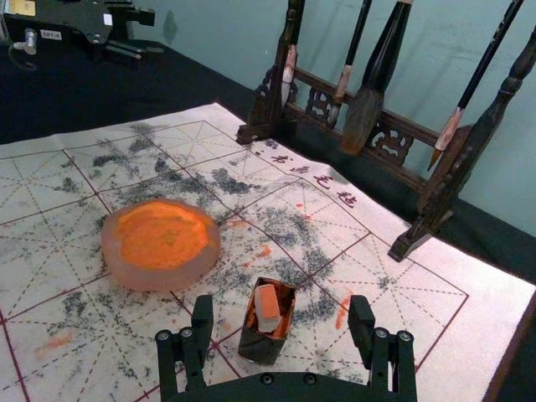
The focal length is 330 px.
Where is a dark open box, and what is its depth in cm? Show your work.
Position in the image: (261, 345)
Endpoints: (257, 363), (277, 281)
Span in pixels = sqrt((277 - 257)^2 + (363 - 281)^2) = 84 px
Real span ≈ 5.4 cm
Depth = focal length * real span / span in pixels = 330 * 5.4 / 84 = 21.2 cm
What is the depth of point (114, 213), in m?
0.288
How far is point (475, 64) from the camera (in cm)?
36.7
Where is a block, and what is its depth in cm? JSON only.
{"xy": [266, 309], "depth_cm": 17.2}
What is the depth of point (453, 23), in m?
0.370
